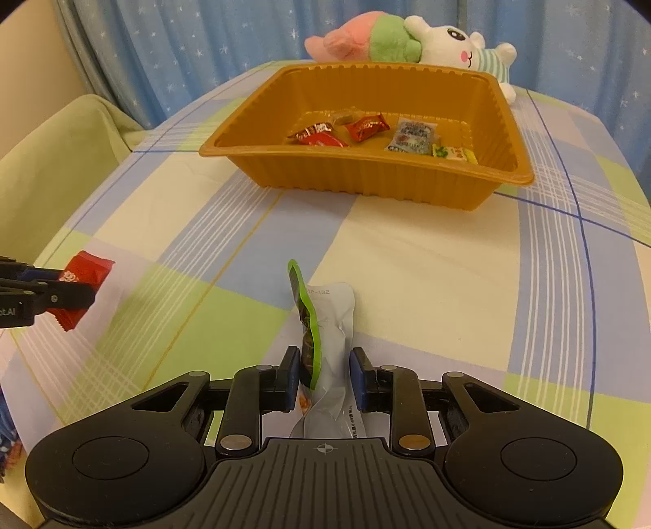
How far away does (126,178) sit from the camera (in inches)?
14.59

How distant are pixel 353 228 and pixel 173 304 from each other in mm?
158

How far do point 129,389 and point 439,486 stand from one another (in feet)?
0.728

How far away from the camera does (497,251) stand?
0.694 ft

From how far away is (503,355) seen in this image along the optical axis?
0.166 metres

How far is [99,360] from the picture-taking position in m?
0.199

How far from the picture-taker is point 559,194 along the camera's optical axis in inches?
9.36

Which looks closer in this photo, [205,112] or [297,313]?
[297,313]

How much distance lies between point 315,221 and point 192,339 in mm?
137

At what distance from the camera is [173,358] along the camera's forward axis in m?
0.195

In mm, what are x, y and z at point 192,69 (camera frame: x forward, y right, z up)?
(765, -443, 710)

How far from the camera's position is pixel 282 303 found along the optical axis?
211 mm

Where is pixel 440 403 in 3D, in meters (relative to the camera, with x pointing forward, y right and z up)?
(0.083, 0.035, -0.037)

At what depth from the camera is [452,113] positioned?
31.0 cm

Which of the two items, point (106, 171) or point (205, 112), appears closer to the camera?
point (205, 112)

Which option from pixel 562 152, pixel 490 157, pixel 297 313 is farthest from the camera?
pixel 562 152

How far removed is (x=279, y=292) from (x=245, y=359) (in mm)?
55

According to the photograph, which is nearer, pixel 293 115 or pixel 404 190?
pixel 404 190

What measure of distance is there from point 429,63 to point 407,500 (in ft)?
1.652

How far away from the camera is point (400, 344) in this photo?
0.598 ft

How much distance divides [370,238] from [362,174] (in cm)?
5.2

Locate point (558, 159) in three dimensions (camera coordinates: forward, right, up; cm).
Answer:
(27.2, 28.8, 15.1)

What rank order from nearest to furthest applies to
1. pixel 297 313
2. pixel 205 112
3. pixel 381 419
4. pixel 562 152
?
pixel 381 419
pixel 297 313
pixel 562 152
pixel 205 112
